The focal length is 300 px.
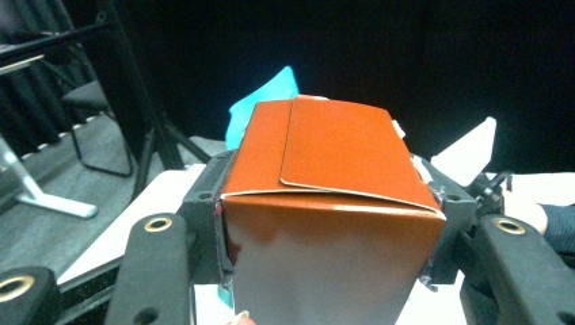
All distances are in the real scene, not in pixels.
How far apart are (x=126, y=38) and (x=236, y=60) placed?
1.459 feet

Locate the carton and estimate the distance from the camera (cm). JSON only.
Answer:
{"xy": [332, 203], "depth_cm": 7.0}

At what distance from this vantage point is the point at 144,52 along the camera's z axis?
4.451 feet

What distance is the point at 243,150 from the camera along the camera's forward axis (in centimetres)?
8.7

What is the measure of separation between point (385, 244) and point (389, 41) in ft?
3.709

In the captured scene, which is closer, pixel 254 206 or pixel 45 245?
pixel 254 206

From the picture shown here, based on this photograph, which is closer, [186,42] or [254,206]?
[254,206]

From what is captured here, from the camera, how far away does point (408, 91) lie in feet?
3.720

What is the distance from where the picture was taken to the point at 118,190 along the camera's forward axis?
61.94 inches

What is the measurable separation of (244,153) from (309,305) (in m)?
0.049

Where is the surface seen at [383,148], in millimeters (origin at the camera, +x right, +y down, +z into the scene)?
(29, -5, 91)

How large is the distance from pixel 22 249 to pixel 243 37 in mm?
1331

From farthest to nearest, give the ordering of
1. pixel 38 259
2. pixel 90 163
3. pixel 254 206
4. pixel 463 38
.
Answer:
pixel 90 163, pixel 38 259, pixel 463 38, pixel 254 206

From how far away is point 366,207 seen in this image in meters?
0.070

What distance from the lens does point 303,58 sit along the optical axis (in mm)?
1190

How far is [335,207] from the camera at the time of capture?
7.0cm

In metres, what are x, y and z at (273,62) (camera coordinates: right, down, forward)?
(-0.061, -0.425, 1.247)

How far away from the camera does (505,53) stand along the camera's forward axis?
3.171ft
